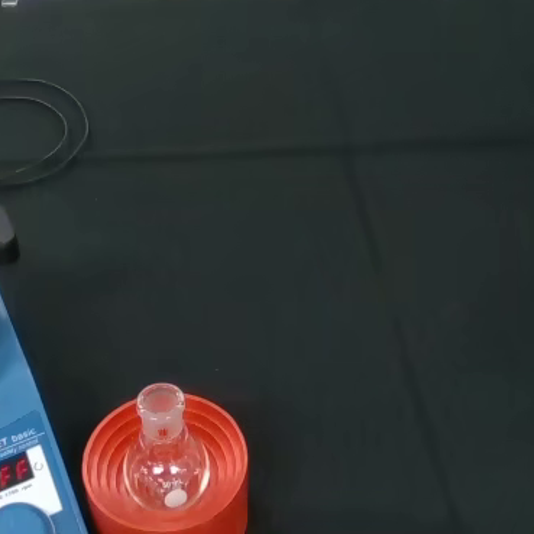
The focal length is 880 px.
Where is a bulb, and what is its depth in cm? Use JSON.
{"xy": [167, 469], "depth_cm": 49.6}
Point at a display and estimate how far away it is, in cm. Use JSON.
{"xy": [6, 475], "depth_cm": 50.2}
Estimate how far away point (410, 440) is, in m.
0.571
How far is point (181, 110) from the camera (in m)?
0.852
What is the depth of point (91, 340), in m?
0.636
